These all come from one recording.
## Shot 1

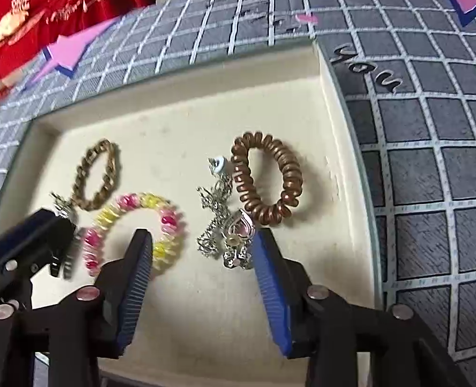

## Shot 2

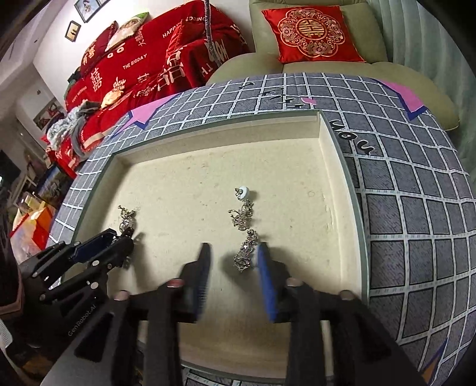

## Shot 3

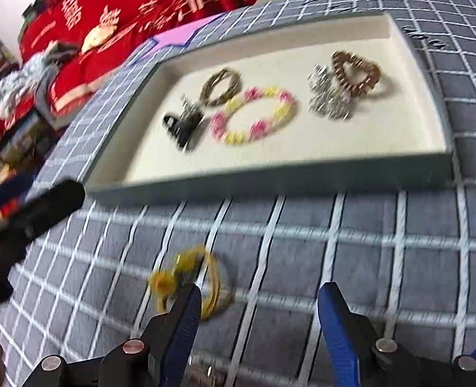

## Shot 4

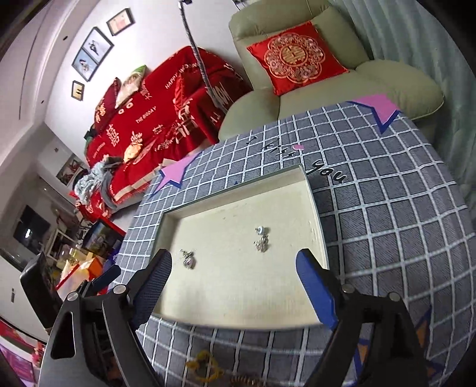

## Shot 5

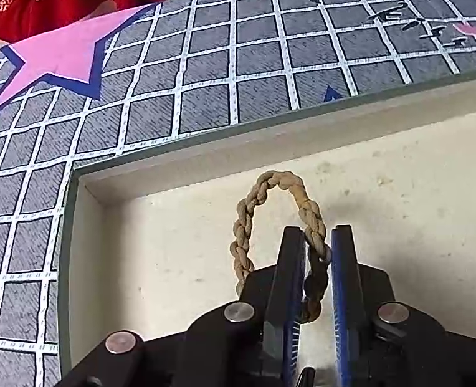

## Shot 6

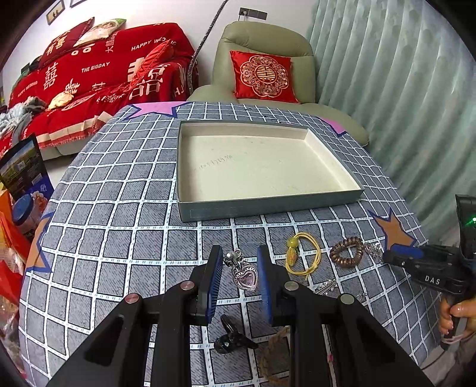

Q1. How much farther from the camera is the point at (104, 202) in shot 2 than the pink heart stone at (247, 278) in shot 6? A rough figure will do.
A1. 3 inches.

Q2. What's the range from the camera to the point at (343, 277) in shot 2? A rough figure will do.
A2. 4 inches.

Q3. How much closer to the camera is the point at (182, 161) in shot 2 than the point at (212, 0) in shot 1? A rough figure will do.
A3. 4 inches.

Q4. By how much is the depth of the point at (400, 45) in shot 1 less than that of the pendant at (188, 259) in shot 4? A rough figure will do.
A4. 4 inches.

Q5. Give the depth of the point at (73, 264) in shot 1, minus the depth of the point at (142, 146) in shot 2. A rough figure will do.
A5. -1 inch.

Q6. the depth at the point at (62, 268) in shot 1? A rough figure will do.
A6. 8 inches.

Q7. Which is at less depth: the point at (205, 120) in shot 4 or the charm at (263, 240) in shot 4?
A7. The charm at (263, 240) in shot 4.

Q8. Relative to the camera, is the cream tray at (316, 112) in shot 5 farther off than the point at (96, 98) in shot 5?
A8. No.

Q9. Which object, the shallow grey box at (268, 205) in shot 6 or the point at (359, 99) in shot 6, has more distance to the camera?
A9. The point at (359, 99) in shot 6.

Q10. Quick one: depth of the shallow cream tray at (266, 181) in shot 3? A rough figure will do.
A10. 7 inches.

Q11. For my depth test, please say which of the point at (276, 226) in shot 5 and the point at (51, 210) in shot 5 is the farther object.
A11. The point at (51, 210) in shot 5.

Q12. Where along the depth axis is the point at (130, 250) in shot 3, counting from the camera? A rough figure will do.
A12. 9 inches.

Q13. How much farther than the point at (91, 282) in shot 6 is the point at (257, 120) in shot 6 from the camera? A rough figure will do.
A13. 12 inches.

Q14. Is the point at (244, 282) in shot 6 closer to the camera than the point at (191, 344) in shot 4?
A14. Yes.

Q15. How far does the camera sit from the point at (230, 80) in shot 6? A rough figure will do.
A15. 38 inches.

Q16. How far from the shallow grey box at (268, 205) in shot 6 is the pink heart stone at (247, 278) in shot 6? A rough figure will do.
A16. 4 inches.

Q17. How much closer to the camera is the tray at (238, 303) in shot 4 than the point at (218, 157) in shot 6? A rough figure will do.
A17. 3 inches.

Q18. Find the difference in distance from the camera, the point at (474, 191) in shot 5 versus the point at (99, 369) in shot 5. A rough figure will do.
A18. 4 inches.

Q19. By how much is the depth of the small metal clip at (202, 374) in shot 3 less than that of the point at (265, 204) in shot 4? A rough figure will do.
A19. 6 inches.

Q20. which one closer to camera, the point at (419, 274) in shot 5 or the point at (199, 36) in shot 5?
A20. The point at (419, 274) in shot 5.

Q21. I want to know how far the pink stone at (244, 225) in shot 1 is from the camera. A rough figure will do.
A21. 7 inches.

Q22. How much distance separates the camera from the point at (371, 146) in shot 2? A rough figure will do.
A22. 6 inches.

